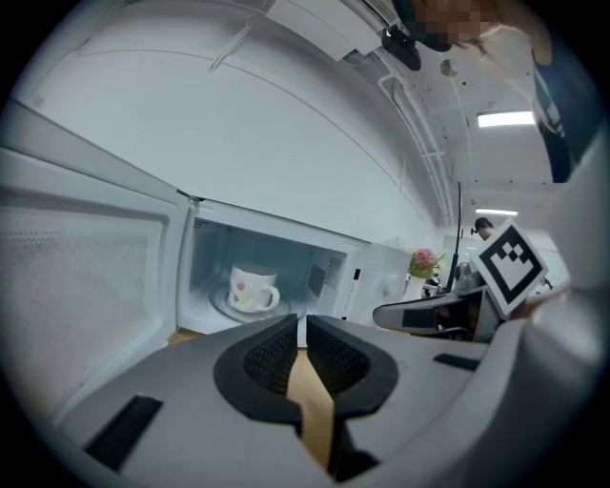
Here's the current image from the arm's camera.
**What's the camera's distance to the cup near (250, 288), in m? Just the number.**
0.269

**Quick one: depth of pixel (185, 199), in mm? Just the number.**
173

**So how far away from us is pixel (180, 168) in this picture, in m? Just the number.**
0.612

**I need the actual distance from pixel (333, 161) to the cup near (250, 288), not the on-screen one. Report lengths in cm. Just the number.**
128.8

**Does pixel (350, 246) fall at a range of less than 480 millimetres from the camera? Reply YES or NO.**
YES

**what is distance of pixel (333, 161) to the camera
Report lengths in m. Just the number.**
1.183

